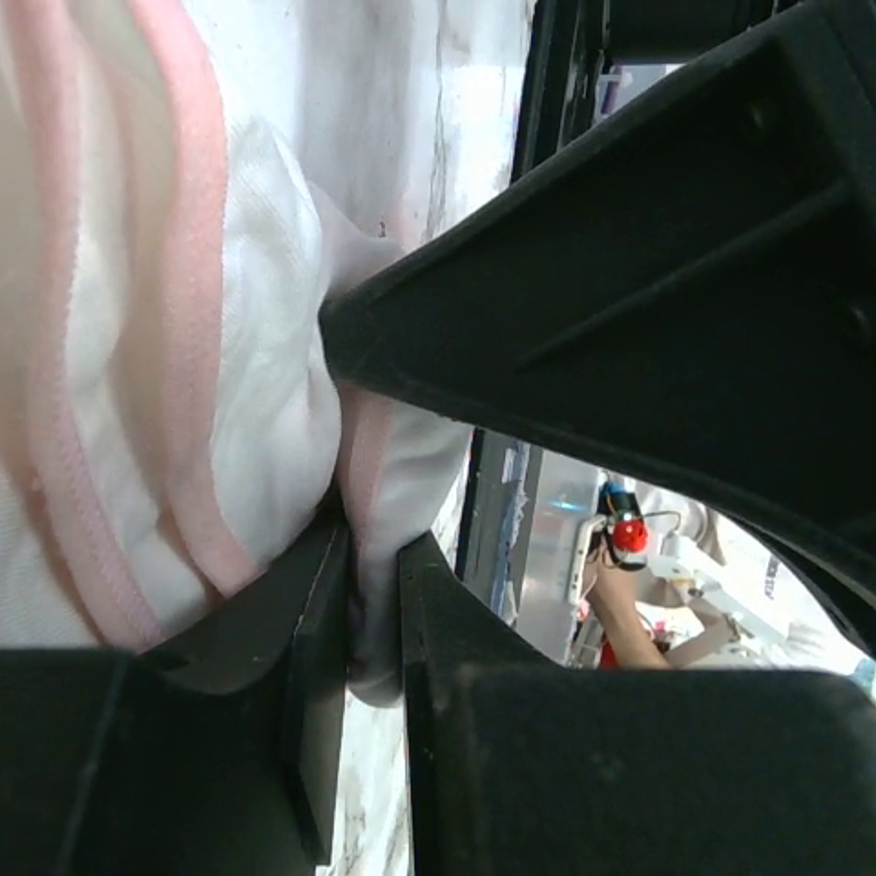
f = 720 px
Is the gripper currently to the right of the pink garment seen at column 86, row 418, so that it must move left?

Yes.

